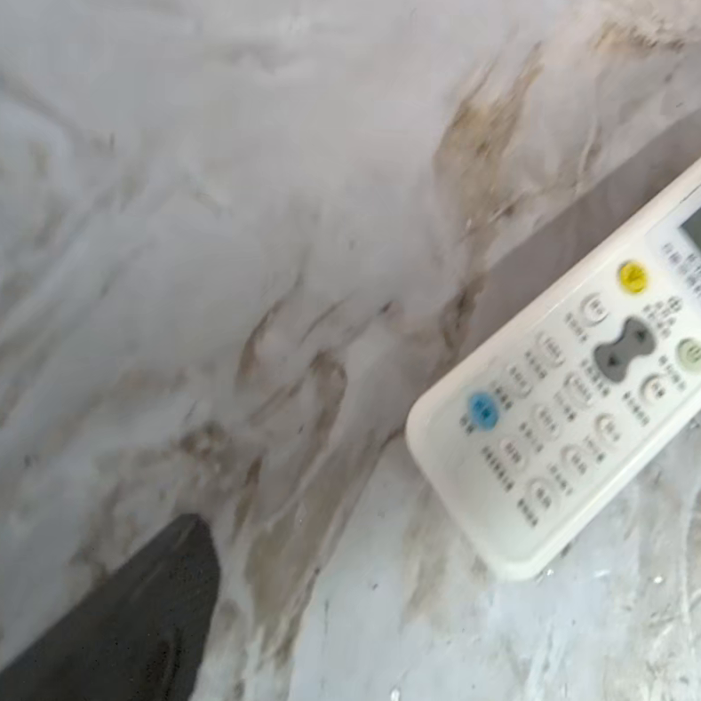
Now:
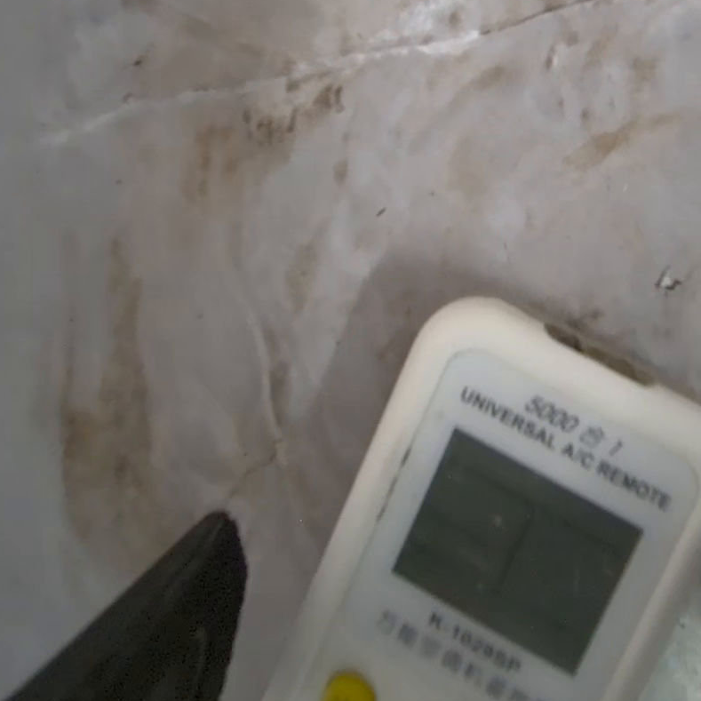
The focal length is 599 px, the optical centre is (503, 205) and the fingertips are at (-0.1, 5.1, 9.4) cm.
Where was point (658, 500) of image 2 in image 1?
out of view
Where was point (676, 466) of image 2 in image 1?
out of view
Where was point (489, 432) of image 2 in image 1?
out of view
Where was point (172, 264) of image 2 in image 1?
[564, 68]
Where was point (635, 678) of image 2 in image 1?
out of view
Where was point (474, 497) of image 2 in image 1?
out of view
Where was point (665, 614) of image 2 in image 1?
out of view
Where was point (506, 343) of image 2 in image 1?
out of view
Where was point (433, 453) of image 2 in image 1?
out of view
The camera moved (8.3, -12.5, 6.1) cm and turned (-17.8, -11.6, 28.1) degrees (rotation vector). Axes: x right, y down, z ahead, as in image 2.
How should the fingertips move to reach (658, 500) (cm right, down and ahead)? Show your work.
Match in image 1: out of view, so can't triangulate
Depth by eye ~ 8.4 cm
Right of the camera ~ 2.2 cm
Down from the camera ~ 3.9 cm
Offset = (right, down, depth) - fingertips = (2.2, 3.9, 8.4) - (-0.1, 5.1, 9.4) = (2.3, -1.2, -1.0) cm
Between the fingers? maybe
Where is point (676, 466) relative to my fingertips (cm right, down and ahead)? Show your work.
Match in image 1: out of view, so can't triangulate
Depth by eye ~ 8.4 cm
Right of the camera ~ 2.4 cm
Down from the camera ~ 3.4 cm
Offset = (right, down, depth) - fingertips = (2.4, 3.4, 8.4) - (-0.1, 5.1, 9.4) = (2.5, -1.7, -1.0) cm
Between the fingers? no
